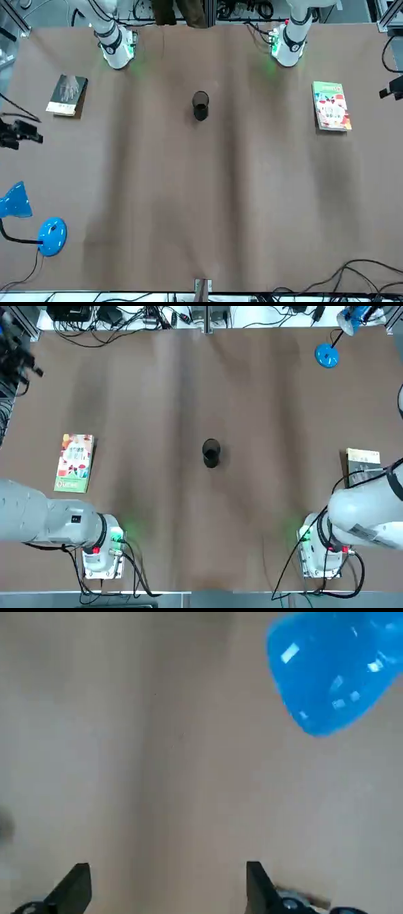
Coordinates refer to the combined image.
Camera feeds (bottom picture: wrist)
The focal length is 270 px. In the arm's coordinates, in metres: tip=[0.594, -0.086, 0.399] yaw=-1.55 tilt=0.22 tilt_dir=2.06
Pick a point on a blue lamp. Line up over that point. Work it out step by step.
Blue lamp: pixel (331, 672)
Spot straight below the gripper: (220, 756)
Offset right in the image: about 0.102 m
Offset up in the image: about 0.116 m
Image right, in the arm's axes = (cos(yaw), sin(yaw)) = (cos(-1.55), sin(-1.55)) = (0.021, -1.000)
Image up, in the arm's axes = (-sin(yaw), cos(yaw)) = (1.000, 0.021)
Move = offset right * image right + offset up * image up = 0.102 * (0.021, -1.000) + 0.116 * (1.000, 0.021) = (0.118, -0.100) m
Goal = tip + move = (0.594, -0.086) + (0.118, -0.100) = (0.712, -0.186) m
Distance to move = sqrt(0.118^2 + (-0.100)^2) = 0.155 m
Lined up before the move (within 0.02 m)? 0.155 >= 0.02, so no
